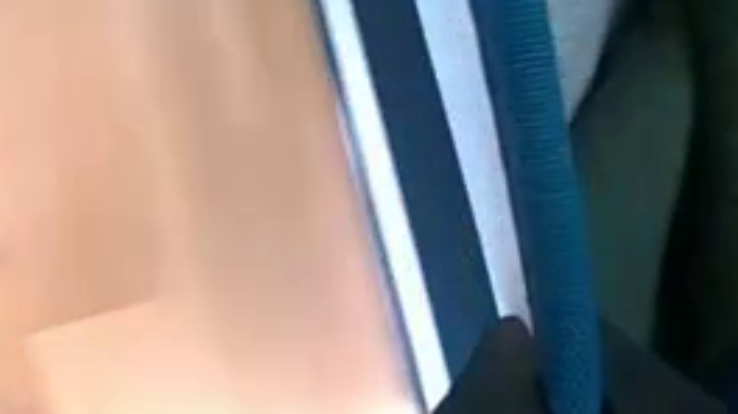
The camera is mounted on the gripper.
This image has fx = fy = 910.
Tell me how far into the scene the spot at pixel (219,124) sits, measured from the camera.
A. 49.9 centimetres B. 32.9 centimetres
B
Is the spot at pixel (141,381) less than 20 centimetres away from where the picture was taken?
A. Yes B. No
B
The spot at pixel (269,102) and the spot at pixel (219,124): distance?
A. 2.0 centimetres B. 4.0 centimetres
A
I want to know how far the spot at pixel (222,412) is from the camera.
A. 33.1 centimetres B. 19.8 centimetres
A
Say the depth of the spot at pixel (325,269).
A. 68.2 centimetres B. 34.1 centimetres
B
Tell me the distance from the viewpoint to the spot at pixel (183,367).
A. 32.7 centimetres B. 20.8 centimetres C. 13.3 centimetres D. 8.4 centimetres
A
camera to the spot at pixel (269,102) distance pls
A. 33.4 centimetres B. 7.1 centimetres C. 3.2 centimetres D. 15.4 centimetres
A
